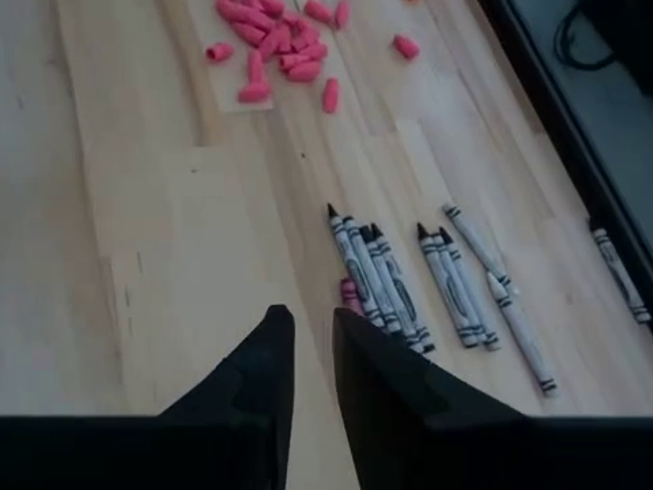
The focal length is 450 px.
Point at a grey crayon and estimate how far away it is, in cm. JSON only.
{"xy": [520, 327], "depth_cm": 30.6}
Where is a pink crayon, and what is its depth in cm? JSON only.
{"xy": [347, 285], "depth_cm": 28.5}
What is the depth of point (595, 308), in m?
0.339
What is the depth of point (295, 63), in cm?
33.5
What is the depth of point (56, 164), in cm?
26.6
